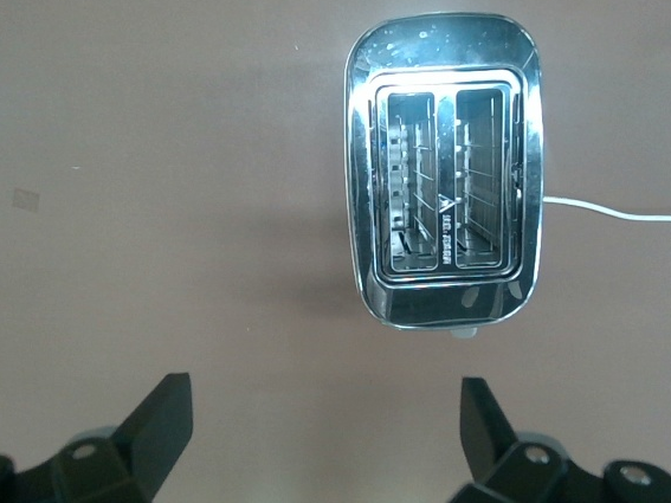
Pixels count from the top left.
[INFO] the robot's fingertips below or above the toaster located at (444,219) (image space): below
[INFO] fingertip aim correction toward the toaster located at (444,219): 0.079 meters to the right; 0.037 meters up
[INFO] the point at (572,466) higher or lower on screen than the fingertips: lower
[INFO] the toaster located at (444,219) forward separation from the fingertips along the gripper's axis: 0.203 meters
